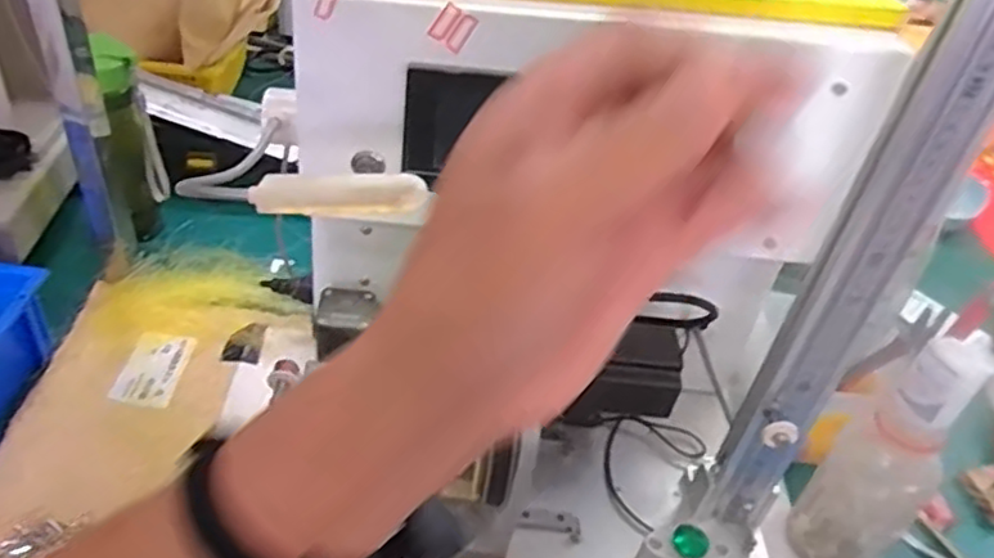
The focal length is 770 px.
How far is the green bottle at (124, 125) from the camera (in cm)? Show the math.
Endpoints: (107, 35), (142, 240)
Real size ≈ 20.4 cm
Apparent size = √((142 - 107)² + (240 - 35)²) = 208 px
Depth = focal length · real size / apparent size = 770 · 20.4 / 208 = 75.5 cm
